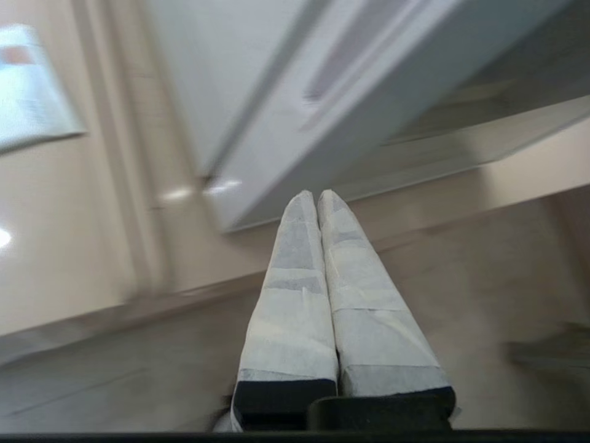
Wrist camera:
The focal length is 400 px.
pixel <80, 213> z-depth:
299 mm
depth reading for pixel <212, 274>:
333 mm
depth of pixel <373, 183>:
362 mm
